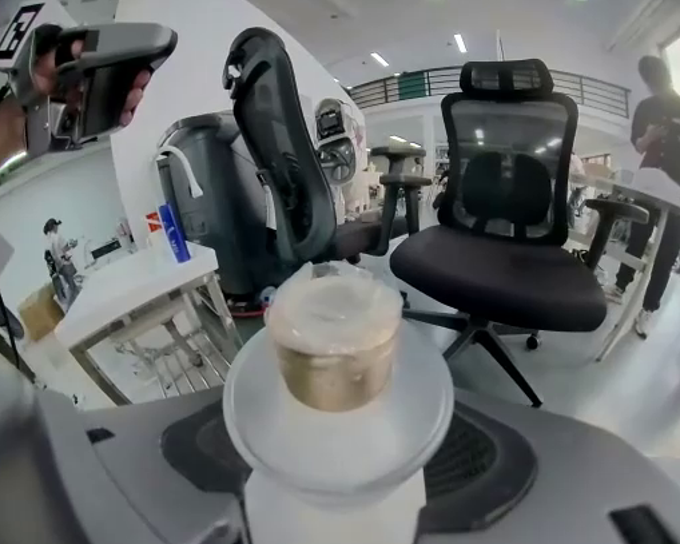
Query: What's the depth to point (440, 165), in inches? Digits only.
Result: 189.0
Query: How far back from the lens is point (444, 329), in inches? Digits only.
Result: 32.8
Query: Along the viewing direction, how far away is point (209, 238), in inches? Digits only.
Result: 35.5
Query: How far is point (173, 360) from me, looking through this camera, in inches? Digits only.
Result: 33.7
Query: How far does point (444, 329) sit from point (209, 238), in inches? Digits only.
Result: 47.5
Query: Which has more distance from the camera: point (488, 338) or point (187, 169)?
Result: point (488, 338)
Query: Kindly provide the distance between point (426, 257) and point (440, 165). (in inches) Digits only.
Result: 226.7
